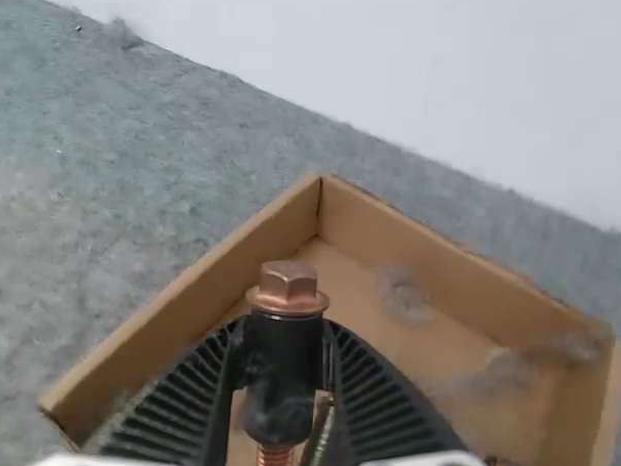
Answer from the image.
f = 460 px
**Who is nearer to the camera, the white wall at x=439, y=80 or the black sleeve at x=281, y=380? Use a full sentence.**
Between the black sleeve at x=281, y=380 and the white wall at x=439, y=80, the nearer to the camera turns out to be the black sleeve.

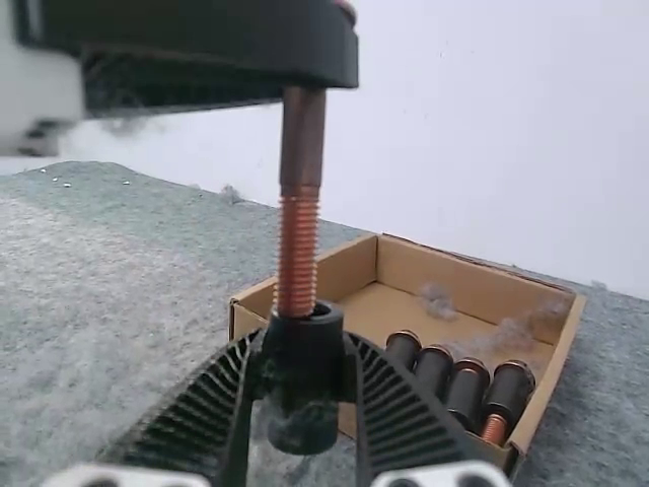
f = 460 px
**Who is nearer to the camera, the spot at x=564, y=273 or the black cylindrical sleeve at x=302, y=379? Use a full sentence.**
Between the black cylindrical sleeve at x=302, y=379 and the spot at x=564, y=273, the nearer to the camera turns out to be the black cylindrical sleeve at x=302, y=379.

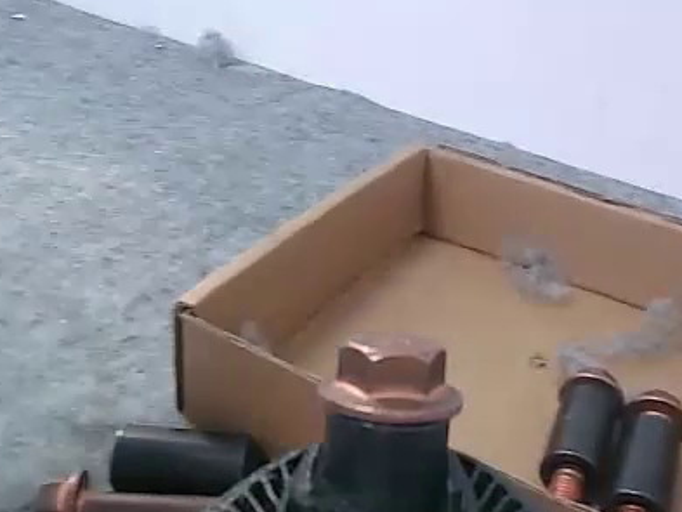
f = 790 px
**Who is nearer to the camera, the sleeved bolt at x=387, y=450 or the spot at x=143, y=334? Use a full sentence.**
Between the spot at x=143, y=334 and the sleeved bolt at x=387, y=450, the nearer to the camera turns out to be the sleeved bolt at x=387, y=450.

